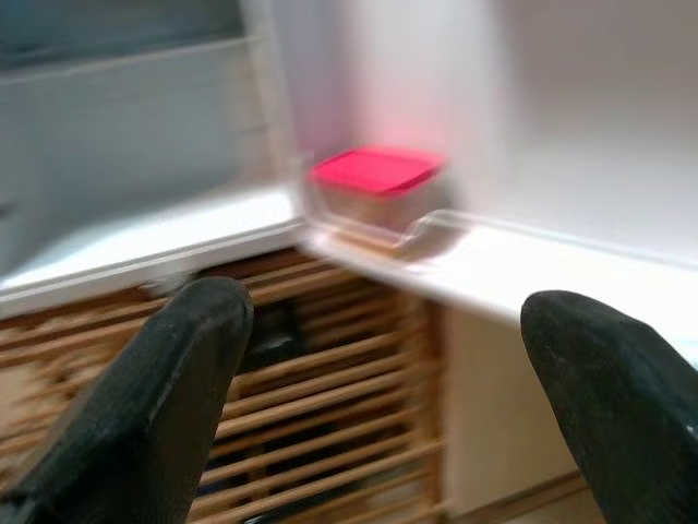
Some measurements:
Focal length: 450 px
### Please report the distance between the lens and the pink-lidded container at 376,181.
roughly 0.305 m

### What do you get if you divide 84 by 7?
Dividing 84 by 7 gives 12.

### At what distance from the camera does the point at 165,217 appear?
roughly 0.524 m

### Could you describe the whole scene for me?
Two dark gripper fingers reach in from the bottom of a blurry indoor view. Beyond them, a clear container with a bright pinkish-red lid sits in the corner where white surfaces meet. Below is a structure of wooden slats.

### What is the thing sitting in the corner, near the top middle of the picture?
A container with a pinkish-red lid

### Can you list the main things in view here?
Lidded container, white surfaces, wooden slats, two dark gripper fingers

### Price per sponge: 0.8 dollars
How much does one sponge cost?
One sponge costs 0.8 dollars.

